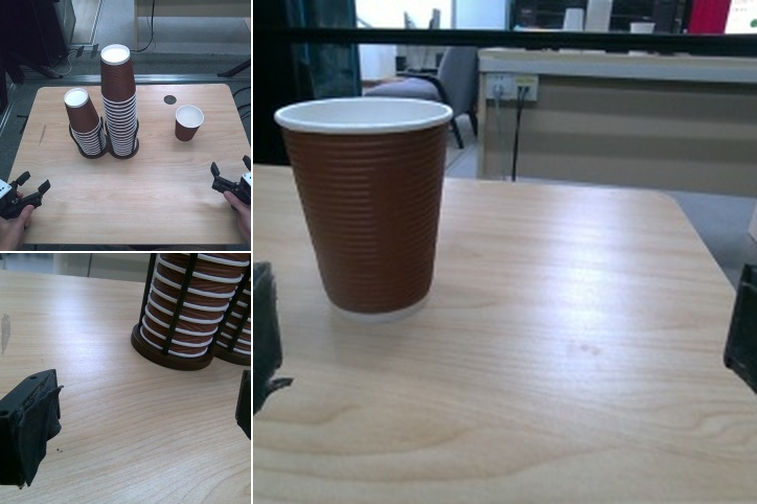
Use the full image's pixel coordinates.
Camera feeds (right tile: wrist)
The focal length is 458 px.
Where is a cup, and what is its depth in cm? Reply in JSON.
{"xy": [371, 200], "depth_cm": 21.4}
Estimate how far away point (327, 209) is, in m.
0.219
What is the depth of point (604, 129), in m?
1.493
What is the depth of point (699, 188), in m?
1.515
